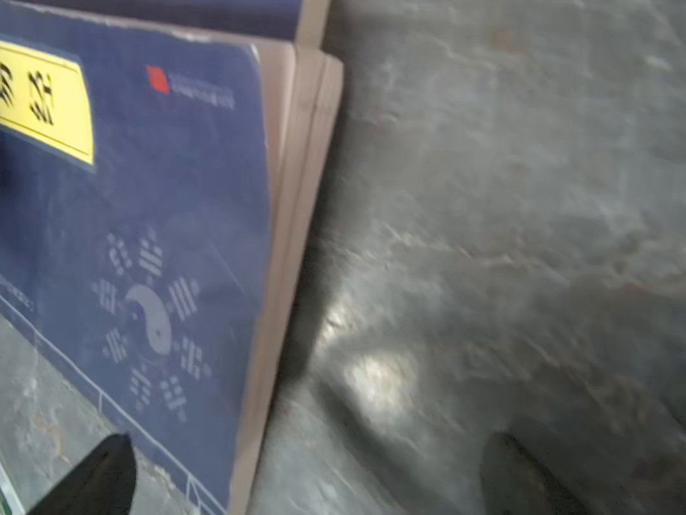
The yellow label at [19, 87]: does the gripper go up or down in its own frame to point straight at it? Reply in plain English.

In the gripper's own frame, pointing straight at the yellow label at [19, 87] requires the gripper to move up.

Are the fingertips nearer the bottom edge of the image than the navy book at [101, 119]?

Yes.

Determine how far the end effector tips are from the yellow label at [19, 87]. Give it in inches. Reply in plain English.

5.9 in in a straight line.

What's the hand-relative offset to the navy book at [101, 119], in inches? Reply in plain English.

Head 2.4 in to the left, 2.0 in up and 2.7 in forward.

